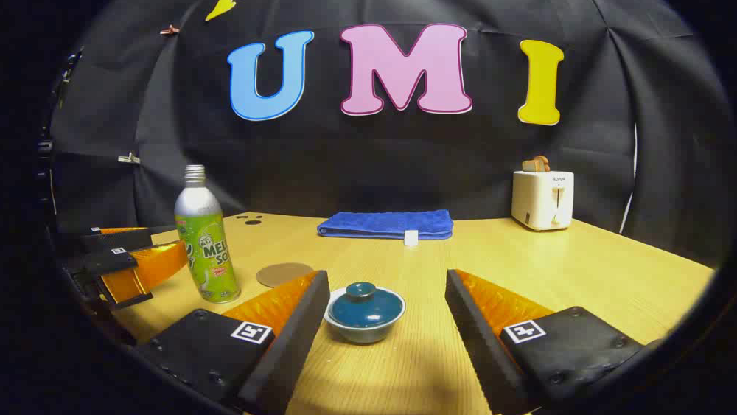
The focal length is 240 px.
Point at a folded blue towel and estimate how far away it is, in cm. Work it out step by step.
Position in the image: (386, 225)
Opposite edges: (320, 224), (452, 224)
Apparent size = 452 - 320 = 132 px
Real size ≈ 36.2 cm
Distance = focal length × real size / apparent size = 240 × 36.2 / 132 = 65.8 cm
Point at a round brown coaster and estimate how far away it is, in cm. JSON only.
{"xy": [284, 273], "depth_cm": 34.6}
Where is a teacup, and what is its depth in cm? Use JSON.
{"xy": [365, 312], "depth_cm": 16.3}
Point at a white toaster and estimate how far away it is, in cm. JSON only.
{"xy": [542, 199], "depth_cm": 50.6}
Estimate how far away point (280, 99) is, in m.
0.66
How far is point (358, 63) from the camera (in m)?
0.63
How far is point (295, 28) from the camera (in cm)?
60.3
